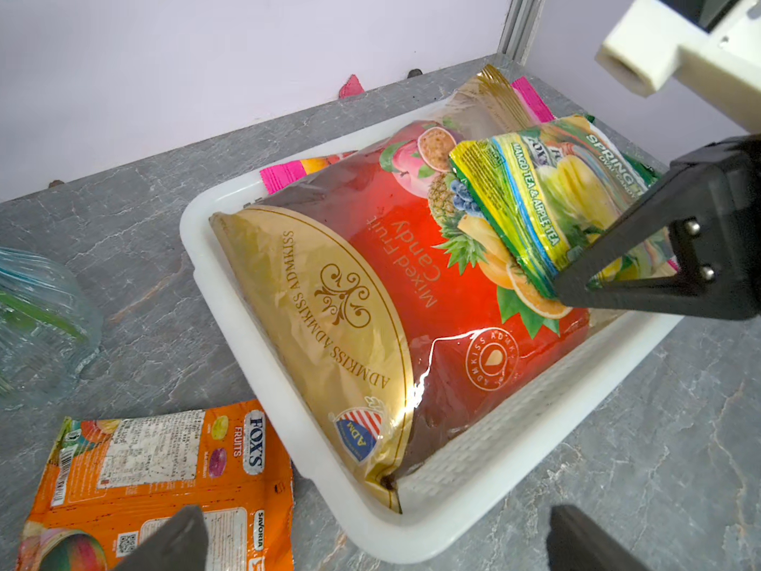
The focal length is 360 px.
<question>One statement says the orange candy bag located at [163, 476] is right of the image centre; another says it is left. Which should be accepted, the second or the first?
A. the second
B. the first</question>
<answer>A. the second</answer>
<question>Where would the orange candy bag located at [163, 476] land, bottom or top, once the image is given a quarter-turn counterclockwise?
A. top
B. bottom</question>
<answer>B. bottom</answer>
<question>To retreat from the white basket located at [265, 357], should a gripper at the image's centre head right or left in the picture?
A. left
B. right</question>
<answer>B. right</answer>
